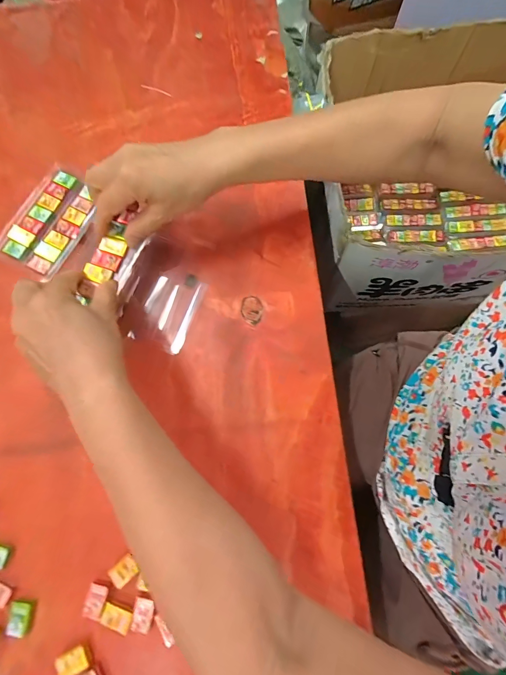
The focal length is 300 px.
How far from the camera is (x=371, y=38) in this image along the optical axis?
0.449m

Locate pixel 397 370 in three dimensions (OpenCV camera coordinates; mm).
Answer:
(180, 41, 370)

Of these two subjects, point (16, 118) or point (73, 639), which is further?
point (16, 118)

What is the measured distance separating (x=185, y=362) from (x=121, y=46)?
1.455 ft

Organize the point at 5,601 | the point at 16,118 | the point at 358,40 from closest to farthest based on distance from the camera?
the point at 5,601 → the point at 16,118 → the point at 358,40

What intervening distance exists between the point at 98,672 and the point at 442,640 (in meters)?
0.334

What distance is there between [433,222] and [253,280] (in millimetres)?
508

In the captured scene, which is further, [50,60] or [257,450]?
[50,60]

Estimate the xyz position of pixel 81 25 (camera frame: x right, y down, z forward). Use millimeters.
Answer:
(-240, -436, 415)

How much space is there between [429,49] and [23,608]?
873 mm

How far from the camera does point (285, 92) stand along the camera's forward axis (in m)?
0.384

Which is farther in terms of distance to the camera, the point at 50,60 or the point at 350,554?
the point at 50,60

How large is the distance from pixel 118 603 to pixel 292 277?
0.349 metres

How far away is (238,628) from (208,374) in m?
0.197

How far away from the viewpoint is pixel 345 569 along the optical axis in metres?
0.273

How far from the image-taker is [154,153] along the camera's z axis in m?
0.245

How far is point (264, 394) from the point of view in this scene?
311 millimetres

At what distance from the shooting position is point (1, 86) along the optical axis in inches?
15.56

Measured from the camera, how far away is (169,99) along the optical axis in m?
0.388

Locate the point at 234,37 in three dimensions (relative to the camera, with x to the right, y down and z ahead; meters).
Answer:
(-0.025, -0.406, 0.399)

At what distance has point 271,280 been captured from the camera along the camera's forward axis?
1.100ft

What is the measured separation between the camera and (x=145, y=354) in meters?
0.322

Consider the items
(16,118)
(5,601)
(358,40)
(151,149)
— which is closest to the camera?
(151,149)
